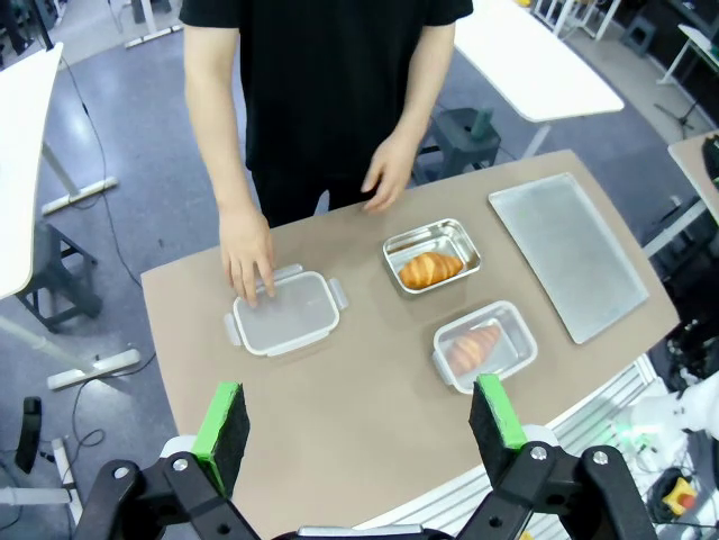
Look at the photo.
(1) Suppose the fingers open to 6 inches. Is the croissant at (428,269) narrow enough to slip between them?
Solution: yes
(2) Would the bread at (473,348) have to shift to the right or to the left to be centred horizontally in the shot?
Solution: left
